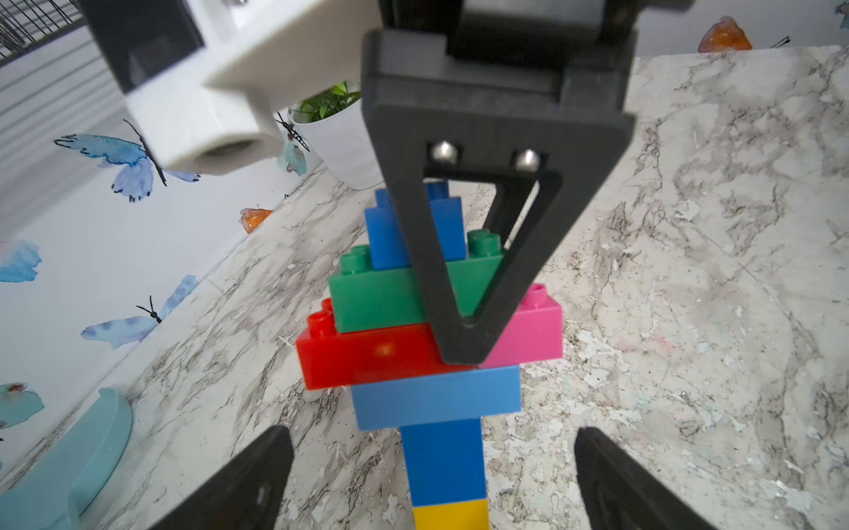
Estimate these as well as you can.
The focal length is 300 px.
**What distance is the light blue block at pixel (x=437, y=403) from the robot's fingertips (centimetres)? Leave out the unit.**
1.4

